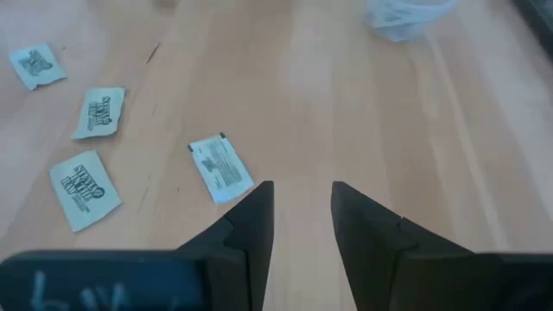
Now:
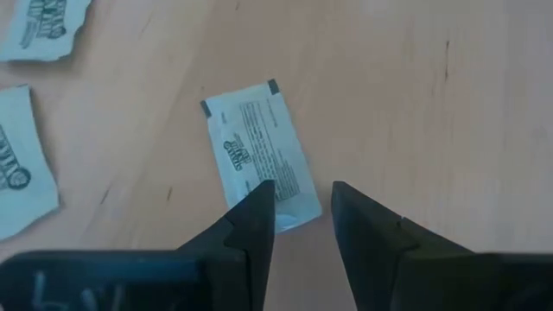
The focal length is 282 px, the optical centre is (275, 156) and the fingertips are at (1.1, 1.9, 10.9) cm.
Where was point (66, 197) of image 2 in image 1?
[125, 198]
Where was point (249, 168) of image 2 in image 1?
[216, 171]
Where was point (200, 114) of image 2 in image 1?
[187, 151]
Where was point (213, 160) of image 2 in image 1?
[197, 170]
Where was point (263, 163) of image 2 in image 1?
[223, 169]
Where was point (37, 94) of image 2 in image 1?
[99, 153]
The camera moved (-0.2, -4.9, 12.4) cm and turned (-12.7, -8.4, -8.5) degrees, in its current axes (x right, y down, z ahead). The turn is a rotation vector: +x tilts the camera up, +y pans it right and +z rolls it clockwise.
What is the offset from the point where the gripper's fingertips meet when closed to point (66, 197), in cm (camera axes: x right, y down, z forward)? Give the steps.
In image 1: (125, 198)
Lens distortion: small
Without the rotation = (125, 198) rotated by (12.7, 8.4, 8.5) degrees = (175, 116)
Parallax in x = 175 − 66 = 109 px
Pixels from centre = 175 − 275 = -100 px
Depth = (focal length × move right − pixels from centre × move ahead) ÷ parallax = (282 × (-0.2) − (-100) × 12.4) ÷ 109 = (-56.4 − (-1240)) ÷ 109 = 1183.6 ÷ 109 = 10.9 cm
Right of the camera = (x − centre x) × depth ÷ focal length = (66 − 275) × 10.9 ÷ 282 = -8.1 cm
Down from the camera = (y − centre y) × depth ÷ focal length = (197 − 156) × 10.9 ÷ 282 = 1.6 cm
Offset = (right, down, depth) − fingertips = (-8.1, 1.6, 10.9) − (1.1, 1.9, 10.9) = (-9.2, -0.3, 0.0) cm
Between the fingers? no
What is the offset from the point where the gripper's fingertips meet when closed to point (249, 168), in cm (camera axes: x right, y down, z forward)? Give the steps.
In image 1: (216, 171)
Lens distortion: small
Without the rotation = (216, 171) rotated by (12.7, 8.4, 8.5) degrees = (261, 103)
Parallax in y = 103 − 168 = -65 px
Pixels from centre = 103 − 156 = -53 px
Depth = (focal length × move down − pixels from centre × move ahead) ÷ parallax = (282 × (-4.9) − (-53) × 12.4) ÷ (-65) = (-1381.8 − (-657.2)) ÷ (-65) = -724.6 ÷ (-65) = 11.1 cm
Right of the camera = (x − centre x) × depth ÷ focal length = (249 − 275) × 11.1 ÷ 282 = -1.0 cm
Down from the camera = (y − centre y) × depth ÷ focal length = (168 − 156) × 11.1 ÷ 282 = 0.5 cm
Offset = (right, down, depth) − fingertips = (-1.0, 0.5, 11.1) − (1.1, 1.9, 10.9) = (-2.1, -1.4, 0.2) cm
Between the fingers? maybe
